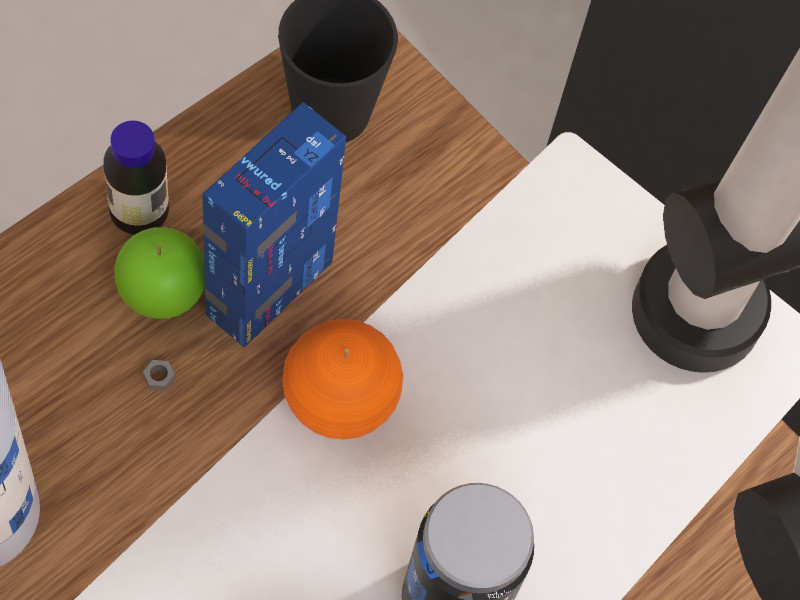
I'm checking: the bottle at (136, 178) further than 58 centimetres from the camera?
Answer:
Yes.
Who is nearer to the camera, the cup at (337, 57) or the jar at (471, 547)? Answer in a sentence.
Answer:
The nearer to the camera, of the cup at (337, 57) and the jar at (471, 547), is the jar.
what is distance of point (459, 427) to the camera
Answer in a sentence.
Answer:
The range from the camera to point (459, 427) is 129 centimetres.
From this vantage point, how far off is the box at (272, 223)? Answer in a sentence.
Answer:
The box at (272, 223) is at a depth of 117 centimetres.
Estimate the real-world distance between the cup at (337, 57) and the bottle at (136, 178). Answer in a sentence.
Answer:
The distance separating the cup at (337, 57) and the bottle at (136, 178) is roughly 20 centimetres.
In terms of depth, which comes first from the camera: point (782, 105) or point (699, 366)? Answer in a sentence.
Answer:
For point (782, 105) versus point (699, 366), closer to the camera is point (782, 105).
